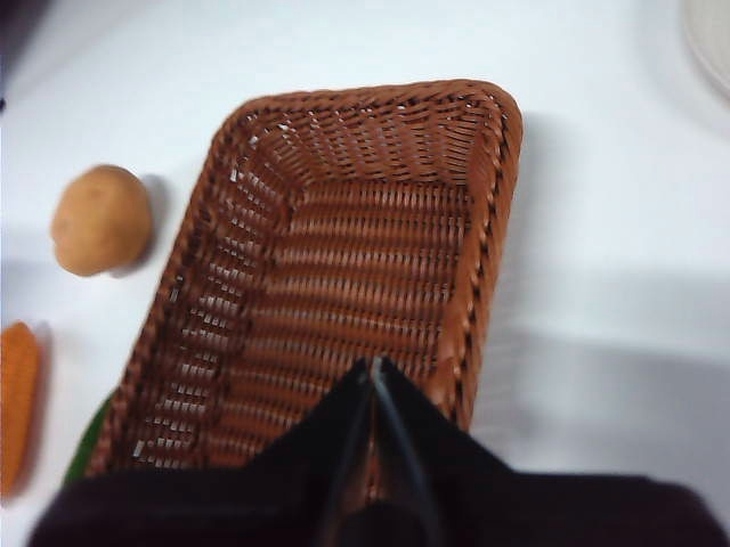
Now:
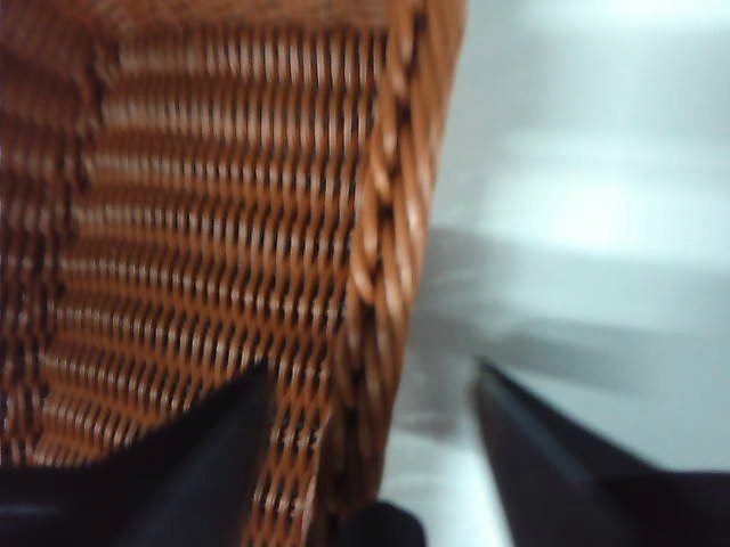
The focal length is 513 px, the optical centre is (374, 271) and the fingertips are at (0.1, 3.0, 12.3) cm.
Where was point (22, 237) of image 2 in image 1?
[235, 291]
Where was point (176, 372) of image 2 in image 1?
[328, 371]
